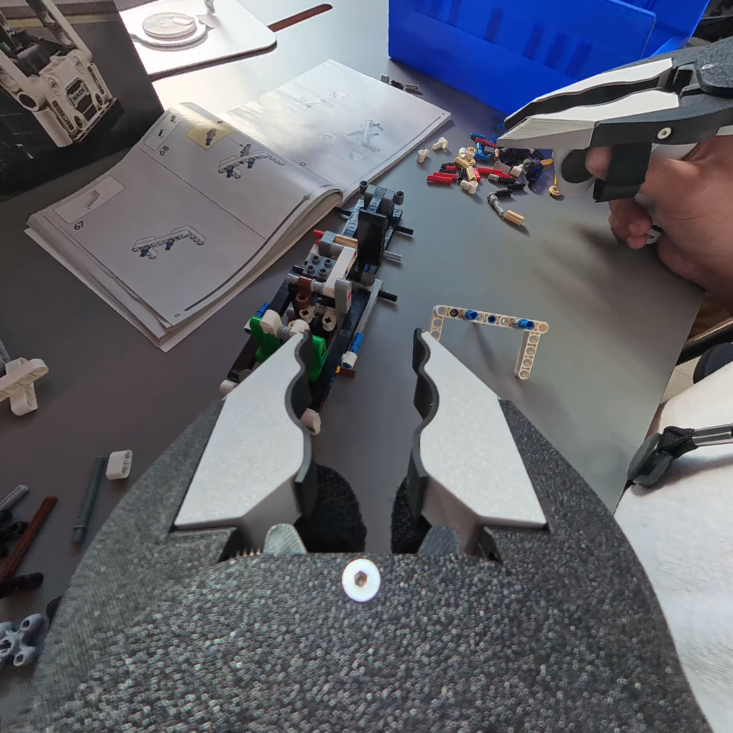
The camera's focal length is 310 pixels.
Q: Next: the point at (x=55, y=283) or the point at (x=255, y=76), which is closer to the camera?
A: The point at (x=55, y=283)
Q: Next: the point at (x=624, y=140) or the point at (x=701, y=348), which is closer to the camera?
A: The point at (x=624, y=140)
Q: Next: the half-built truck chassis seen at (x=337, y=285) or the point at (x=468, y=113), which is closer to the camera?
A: The half-built truck chassis seen at (x=337, y=285)
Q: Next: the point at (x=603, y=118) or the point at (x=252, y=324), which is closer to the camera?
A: The point at (x=252, y=324)
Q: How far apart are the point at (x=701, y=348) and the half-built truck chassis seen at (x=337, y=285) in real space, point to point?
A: Roughly 28.2 inches
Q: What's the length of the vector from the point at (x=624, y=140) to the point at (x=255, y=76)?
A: Roughly 15.5 inches
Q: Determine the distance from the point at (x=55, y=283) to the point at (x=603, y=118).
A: Roughly 15.6 inches
